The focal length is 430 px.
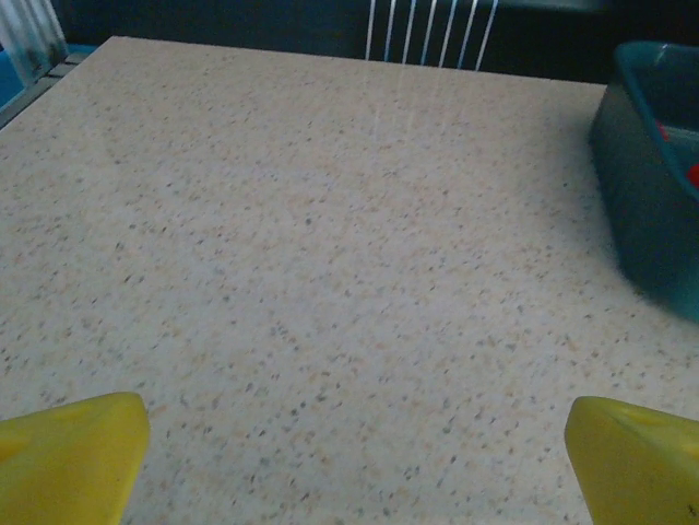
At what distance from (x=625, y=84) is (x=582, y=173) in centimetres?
6.4

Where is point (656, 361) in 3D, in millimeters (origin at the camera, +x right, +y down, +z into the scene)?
(149, 48, 204)

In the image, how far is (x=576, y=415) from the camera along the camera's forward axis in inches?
3.54

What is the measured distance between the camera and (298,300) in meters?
0.21

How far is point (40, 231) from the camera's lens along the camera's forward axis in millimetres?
231

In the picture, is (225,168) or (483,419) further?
(225,168)

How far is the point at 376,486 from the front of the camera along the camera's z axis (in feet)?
0.51

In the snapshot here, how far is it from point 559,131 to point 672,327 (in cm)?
19.4

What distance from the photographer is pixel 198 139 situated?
303 mm

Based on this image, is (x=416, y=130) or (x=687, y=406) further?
(x=416, y=130)

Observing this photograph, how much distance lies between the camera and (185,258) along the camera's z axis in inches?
8.87

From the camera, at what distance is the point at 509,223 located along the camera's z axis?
0.27 metres

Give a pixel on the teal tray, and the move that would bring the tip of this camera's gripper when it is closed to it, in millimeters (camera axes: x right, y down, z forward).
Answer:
(644,209), offset (156, -62, 131)

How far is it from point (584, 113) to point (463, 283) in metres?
0.26

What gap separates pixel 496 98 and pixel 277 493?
36.3 cm

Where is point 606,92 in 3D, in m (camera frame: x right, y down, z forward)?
(0.188, -0.124, 0.307)

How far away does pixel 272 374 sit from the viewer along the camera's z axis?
7.24 inches
